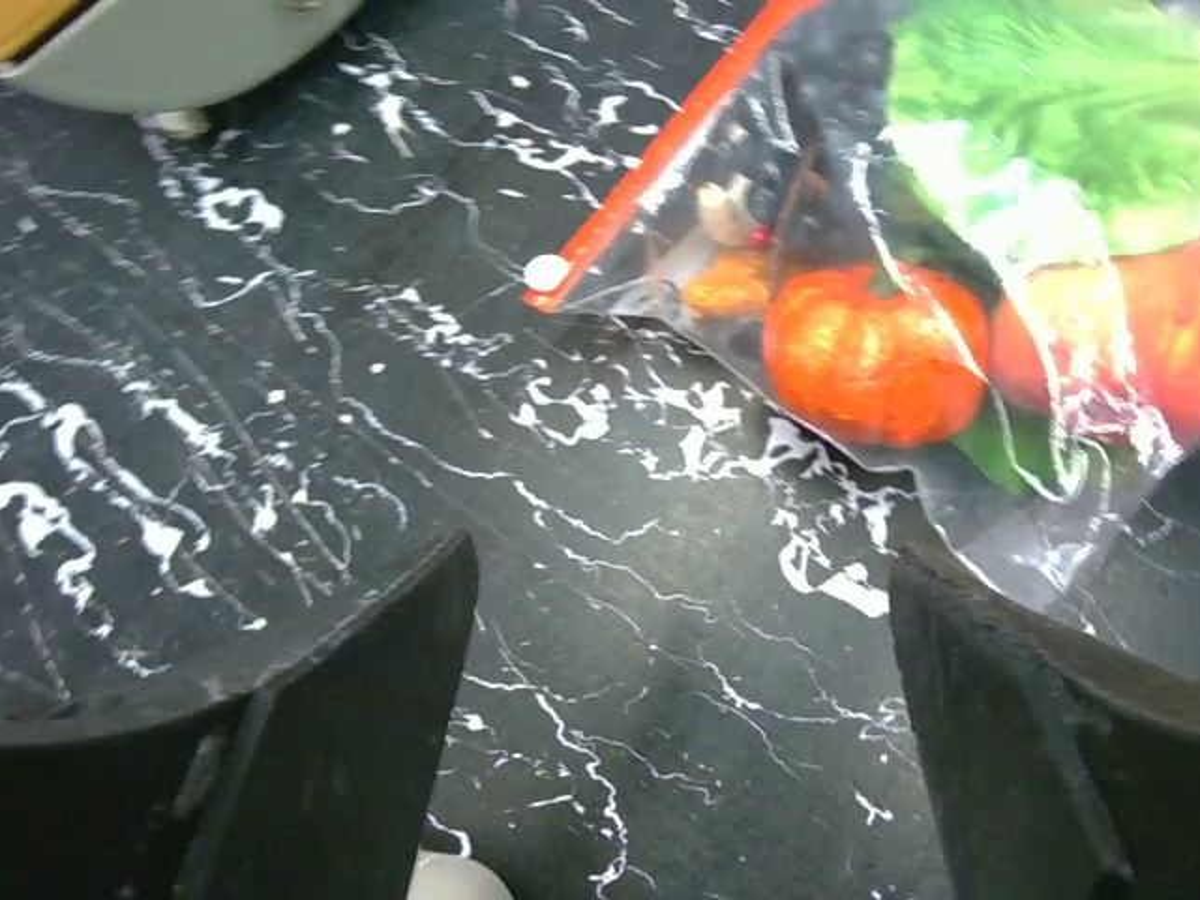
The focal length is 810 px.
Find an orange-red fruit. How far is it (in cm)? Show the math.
Location: (870, 370)
Opposite edges: (764, 355), (985, 355)
Apparent size = 985 - 764 = 221 px
Real size ~ 7.2 cm
Depth = focal length * real size / apparent size = 810 * 7.2 / 221 = 26.4 cm
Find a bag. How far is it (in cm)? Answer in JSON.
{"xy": [987, 214], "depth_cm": 25.1}
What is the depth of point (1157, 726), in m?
0.066
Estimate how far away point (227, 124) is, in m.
0.397
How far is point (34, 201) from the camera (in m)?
0.396
